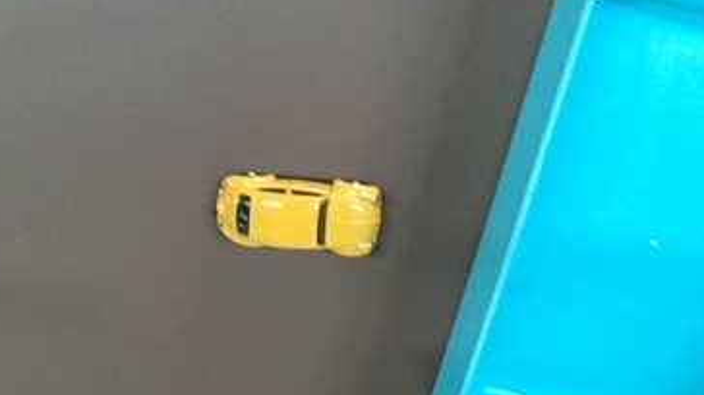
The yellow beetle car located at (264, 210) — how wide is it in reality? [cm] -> About 4.4 cm
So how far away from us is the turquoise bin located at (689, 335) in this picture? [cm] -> About 51.4 cm
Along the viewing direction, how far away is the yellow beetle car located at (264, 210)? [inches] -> About 18.2 in
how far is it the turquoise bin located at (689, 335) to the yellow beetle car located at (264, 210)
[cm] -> About 30.6 cm
